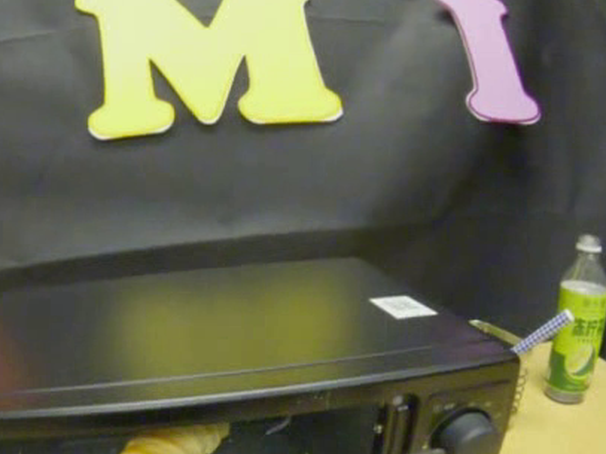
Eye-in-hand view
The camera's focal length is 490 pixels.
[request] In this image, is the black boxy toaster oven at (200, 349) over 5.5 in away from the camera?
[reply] yes
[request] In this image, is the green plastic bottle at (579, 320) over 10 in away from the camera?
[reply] yes
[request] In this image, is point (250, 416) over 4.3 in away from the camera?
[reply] yes
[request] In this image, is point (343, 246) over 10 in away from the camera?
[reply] yes
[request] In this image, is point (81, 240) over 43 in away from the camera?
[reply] no
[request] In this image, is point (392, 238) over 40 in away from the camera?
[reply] no
